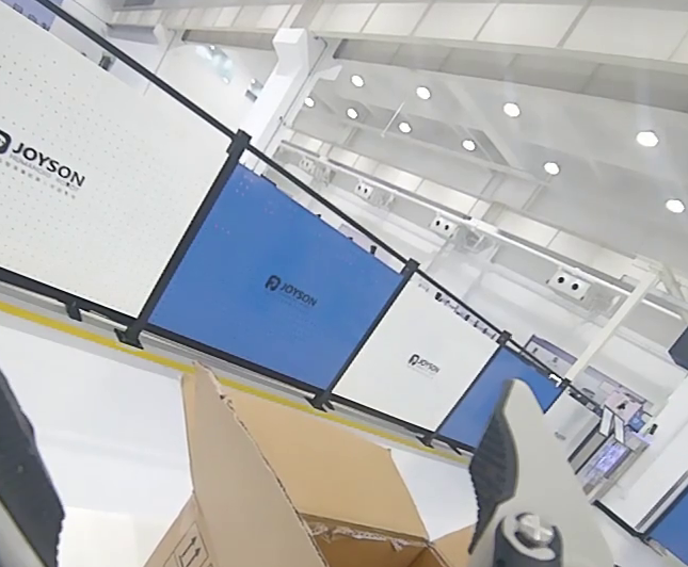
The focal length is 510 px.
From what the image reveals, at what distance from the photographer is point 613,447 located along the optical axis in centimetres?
639.7

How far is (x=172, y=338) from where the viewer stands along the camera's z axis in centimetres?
272.1

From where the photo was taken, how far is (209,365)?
9.761ft

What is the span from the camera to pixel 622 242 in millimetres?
8901

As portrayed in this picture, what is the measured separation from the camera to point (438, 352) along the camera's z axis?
4047mm

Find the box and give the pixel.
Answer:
(302, 566)

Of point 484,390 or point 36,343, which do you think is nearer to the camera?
point 36,343

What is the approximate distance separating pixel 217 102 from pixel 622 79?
6.033m

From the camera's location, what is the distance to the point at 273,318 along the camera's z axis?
3.059 meters

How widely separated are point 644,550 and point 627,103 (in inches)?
232.27

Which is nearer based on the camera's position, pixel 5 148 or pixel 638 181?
pixel 5 148

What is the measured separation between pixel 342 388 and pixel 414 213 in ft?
19.781

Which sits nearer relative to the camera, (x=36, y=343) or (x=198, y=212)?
(x=36, y=343)

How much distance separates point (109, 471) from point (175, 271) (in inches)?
49.67

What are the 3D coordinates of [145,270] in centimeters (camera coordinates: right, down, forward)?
(-97.8, -8.0, 246.0)

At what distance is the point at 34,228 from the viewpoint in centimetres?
207.5

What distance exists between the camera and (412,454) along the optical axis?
4004mm

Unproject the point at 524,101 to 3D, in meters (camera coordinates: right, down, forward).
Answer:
(2.675, -2.720, 8.683)
